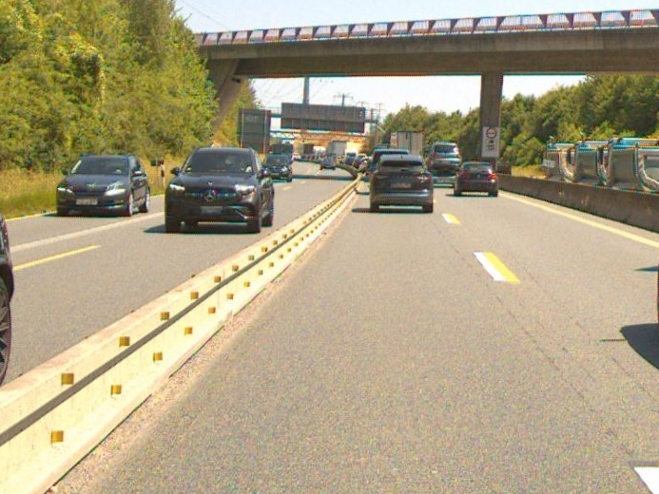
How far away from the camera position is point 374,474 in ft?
24.9

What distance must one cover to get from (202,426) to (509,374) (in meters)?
2.87

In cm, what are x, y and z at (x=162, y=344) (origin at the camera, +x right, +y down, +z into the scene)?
(-112, 62, 1056)

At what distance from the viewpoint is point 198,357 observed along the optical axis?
11724 millimetres

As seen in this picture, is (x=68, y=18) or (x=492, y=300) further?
(x=68, y=18)

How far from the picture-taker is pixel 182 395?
10.1 m

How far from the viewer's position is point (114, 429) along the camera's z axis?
8155 mm

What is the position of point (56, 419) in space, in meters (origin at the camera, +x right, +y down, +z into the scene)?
(-1.28, 0.77, 7.41)

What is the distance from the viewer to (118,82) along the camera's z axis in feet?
224

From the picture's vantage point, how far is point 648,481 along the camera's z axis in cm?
746

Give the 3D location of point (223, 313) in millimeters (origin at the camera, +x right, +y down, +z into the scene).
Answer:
(-917, 558, 13640)

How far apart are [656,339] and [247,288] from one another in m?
4.69

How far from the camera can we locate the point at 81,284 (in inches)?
730

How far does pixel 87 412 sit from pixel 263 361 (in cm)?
368

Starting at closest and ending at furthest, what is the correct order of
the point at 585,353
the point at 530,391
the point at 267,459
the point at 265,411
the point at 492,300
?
the point at 267,459
the point at 265,411
the point at 530,391
the point at 585,353
the point at 492,300

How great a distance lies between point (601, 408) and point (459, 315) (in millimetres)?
5601

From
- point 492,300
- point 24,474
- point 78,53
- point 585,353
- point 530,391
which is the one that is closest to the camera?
point 24,474

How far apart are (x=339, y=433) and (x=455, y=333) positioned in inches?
198

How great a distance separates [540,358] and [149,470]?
4872 millimetres

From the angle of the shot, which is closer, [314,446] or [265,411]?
[314,446]

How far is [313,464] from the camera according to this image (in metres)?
7.83

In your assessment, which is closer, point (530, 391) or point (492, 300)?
point (530, 391)

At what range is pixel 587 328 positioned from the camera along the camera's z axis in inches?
553
